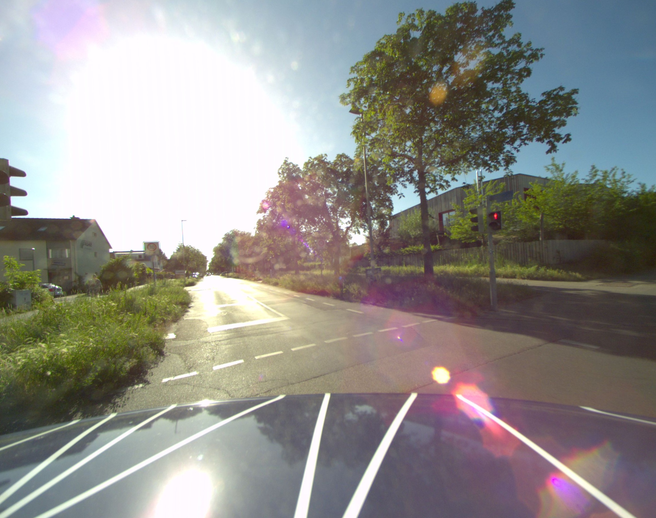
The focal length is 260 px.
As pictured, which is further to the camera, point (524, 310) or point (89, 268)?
point (89, 268)

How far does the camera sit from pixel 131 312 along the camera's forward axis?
7.87 metres

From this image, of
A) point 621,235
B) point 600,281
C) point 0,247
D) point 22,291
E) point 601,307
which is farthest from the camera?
point 0,247

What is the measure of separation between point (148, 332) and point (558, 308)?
11353 millimetres

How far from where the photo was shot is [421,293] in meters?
8.95

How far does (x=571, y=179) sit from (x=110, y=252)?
5391 cm

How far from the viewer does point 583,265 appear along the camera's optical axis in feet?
49.2

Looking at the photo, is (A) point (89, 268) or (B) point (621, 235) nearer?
(B) point (621, 235)

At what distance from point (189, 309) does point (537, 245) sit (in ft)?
63.5

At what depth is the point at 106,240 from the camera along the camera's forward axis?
124 ft

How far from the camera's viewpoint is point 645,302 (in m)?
7.67

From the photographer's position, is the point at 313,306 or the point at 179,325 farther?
the point at 313,306

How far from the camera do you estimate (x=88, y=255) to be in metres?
32.3

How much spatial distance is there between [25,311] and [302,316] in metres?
14.1

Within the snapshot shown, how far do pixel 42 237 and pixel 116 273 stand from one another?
8991mm

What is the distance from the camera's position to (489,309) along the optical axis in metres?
7.77

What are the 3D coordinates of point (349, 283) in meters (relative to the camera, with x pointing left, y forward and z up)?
(-1.05, 12.33, -1.17)

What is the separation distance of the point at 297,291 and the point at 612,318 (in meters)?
14.2

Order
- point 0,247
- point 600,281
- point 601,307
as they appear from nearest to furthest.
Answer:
point 601,307 < point 600,281 < point 0,247

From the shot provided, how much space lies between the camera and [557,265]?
14.6 m

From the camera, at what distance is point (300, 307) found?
10.4 m

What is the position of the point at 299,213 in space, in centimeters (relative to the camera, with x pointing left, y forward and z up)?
(232, 2055, 359)

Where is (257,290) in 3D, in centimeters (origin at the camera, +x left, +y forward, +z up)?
(547, 1969, -241)
